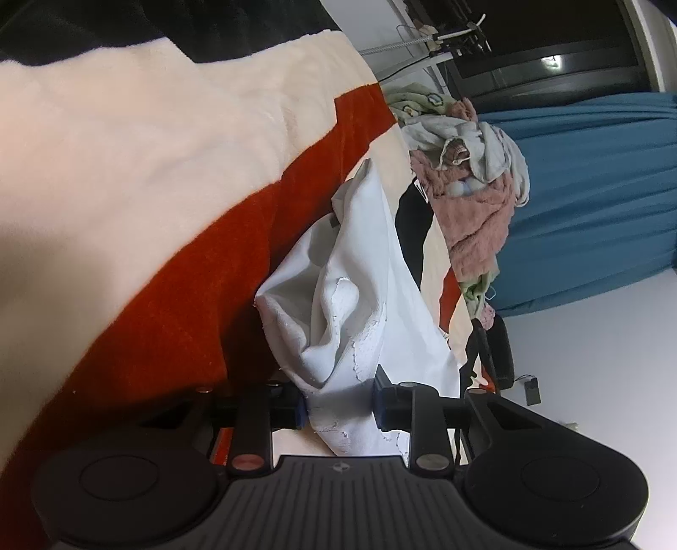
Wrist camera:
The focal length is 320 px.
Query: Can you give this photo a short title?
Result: Gripper Holding White Cloth
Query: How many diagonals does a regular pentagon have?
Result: Five diagonals
Query: Taking depth into account, what's the distance between pixel <92, 400> and pixel <126, 299>? I need it in centimetres.
Result: 3.8 cm
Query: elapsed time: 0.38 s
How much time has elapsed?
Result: 0.38 s
Query: Give me the direct distance from the striped blanket @ <140, 178> to pixel <100, 277>. I need it in centimetres.
Result: 4.4 cm
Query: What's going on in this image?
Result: A black gripper is holding a piece of white fabric over a bed-like surface covered in cream, rust-red and black, with a pile of cloths and a blue curtain in the background.
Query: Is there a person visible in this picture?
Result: No, there is no person in view.
Query: Which has the larger distance to the camera, the striped blanket @ <140, 178> or pixel <318, 212>?
Result: pixel <318, 212>
